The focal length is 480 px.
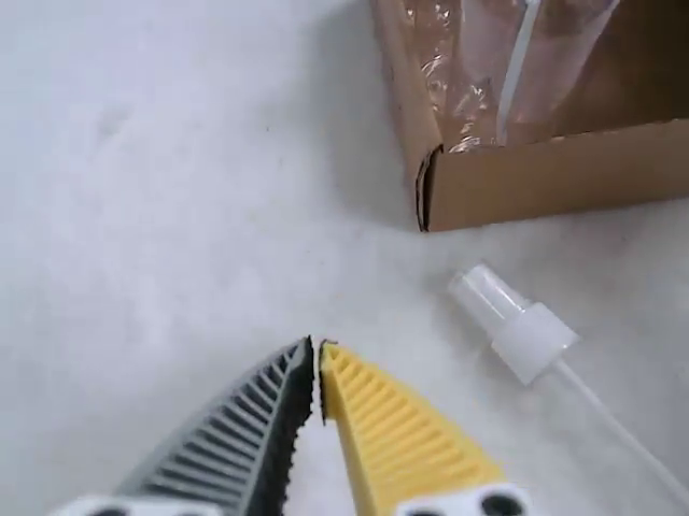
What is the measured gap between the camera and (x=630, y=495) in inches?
5.83

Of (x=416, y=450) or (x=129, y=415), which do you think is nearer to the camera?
(x=416, y=450)

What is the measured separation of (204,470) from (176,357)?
103mm

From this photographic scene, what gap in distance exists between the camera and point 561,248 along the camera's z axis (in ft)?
0.61

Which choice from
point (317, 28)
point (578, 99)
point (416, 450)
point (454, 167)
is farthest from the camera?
point (317, 28)

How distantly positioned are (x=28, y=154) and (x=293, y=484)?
197 millimetres

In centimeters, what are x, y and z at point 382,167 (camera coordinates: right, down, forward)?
(1.6, -4.0, 21.2)

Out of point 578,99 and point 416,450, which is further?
point 578,99

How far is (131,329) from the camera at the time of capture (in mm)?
186

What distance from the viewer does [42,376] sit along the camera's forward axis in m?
0.18

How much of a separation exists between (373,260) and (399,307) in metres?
0.02

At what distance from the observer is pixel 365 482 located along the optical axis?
3.30 inches

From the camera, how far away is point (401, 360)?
0.17 m

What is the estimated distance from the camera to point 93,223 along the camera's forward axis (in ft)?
0.69

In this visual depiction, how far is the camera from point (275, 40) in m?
0.26

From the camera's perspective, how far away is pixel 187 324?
0.608 feet

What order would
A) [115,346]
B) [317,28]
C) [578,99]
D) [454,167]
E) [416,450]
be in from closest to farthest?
[416,450]
[454,167]
[115,346]
[578,99]
[317,28]

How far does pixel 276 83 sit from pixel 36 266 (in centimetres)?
13.6

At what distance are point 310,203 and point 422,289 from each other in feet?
0.20

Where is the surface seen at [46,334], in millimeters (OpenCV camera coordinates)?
(-115, 29, 188)

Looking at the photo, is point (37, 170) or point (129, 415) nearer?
point (129, 415)

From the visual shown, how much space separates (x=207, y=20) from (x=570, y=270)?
0.23 m

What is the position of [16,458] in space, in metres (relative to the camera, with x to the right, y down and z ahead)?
(-0.114, 0.069, 0.167)
